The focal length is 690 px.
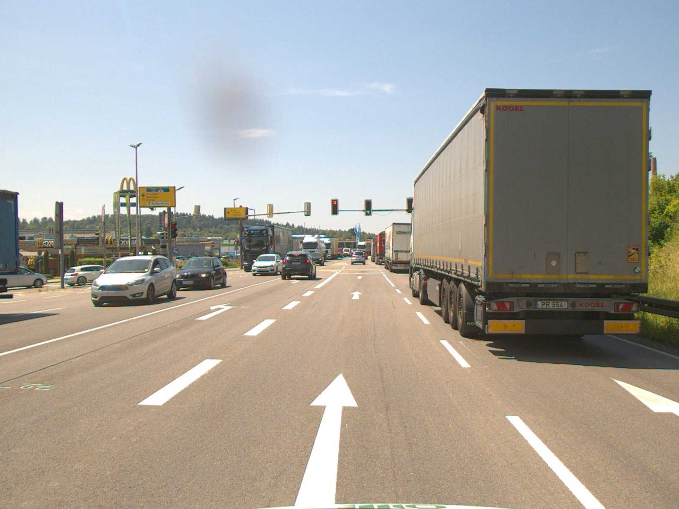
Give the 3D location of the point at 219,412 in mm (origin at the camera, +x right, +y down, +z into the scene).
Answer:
(-1185, 1493, 6813)

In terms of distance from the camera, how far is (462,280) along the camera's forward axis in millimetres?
14179

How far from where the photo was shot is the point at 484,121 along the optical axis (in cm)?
1089

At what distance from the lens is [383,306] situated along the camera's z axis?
20.3 meters

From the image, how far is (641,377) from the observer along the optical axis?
8.77 m

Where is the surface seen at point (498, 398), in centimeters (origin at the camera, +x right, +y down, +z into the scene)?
(174, 151, 746)

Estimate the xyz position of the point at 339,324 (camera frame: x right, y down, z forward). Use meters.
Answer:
(0.01, 1.47, 15.07)

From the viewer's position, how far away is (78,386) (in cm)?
785

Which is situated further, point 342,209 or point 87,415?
point 342,209

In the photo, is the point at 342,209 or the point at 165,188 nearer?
the point at 165,188

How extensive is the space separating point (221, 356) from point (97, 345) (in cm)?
238

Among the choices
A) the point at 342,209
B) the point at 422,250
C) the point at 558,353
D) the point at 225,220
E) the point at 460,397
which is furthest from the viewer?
the point at 225,220

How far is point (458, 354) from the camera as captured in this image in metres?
10.7

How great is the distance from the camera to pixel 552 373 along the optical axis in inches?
359

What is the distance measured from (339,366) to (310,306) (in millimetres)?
10505

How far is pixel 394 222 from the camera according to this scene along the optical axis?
55422 mm

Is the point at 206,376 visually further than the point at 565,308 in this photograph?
No

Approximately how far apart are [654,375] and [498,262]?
2535mm

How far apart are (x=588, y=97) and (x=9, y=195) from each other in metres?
15.0

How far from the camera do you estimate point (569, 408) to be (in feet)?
23.2

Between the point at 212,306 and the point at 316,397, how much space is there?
12.1m

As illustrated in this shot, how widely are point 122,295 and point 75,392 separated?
556 inches

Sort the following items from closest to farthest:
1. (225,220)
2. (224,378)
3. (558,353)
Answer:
(224,378), (558,353), (225,220)
